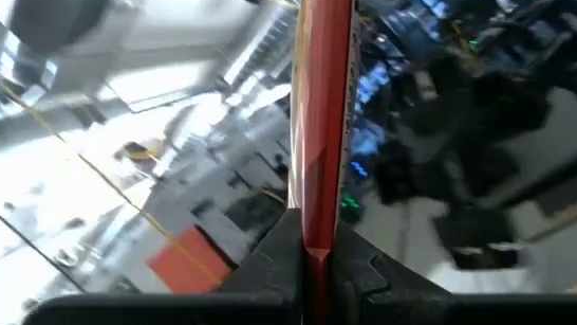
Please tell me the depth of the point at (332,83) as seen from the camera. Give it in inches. Depth: 3 inches.
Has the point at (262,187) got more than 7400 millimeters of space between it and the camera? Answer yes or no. no
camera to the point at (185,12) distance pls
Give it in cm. 370 centimeters, roughly.
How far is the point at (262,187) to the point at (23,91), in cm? Around 282 centimeters, point to point.
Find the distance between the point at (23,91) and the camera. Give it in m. 3.22 meters or so.
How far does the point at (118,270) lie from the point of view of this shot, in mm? Close to 3907 millimeters.
